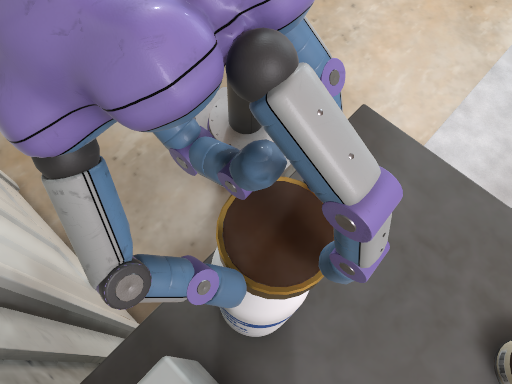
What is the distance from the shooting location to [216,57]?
0.360 ft

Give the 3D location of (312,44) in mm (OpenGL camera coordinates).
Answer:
(29, 77, -201)

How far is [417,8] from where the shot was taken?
2.161 m

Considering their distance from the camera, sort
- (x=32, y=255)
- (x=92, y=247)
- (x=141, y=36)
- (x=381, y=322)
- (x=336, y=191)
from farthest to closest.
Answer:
1. (x=32, y=255)
2. (x=381, y=322)
3. (x=92, y=247)
4. (x=336, y=191)
5. (x=141, y=36)

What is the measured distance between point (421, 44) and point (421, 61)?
0.120 meters

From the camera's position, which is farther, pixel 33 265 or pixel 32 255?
pixel 32 255

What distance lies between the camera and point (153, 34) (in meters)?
0.098

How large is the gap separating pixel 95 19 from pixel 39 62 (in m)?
0.022

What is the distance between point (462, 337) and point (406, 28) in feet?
6.598

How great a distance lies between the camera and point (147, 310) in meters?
1.436

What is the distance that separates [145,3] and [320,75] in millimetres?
131

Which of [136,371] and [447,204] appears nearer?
[136,371]

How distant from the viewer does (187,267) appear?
0.190m

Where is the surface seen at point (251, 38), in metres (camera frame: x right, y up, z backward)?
(-0.001, 0.046, -0.116)

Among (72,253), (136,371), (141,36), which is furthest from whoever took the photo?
(72,253)

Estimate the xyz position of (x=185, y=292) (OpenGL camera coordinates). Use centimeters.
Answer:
(-3.5, -4.9, -19.0)

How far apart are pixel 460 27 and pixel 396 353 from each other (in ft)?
7.180

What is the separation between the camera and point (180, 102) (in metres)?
0.105

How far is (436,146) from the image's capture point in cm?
178.2

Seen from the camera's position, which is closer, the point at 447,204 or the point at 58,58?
the point at 58,58

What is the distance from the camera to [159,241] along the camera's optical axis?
5.077 feet

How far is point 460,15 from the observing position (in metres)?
2.152

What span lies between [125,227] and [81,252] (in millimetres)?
19
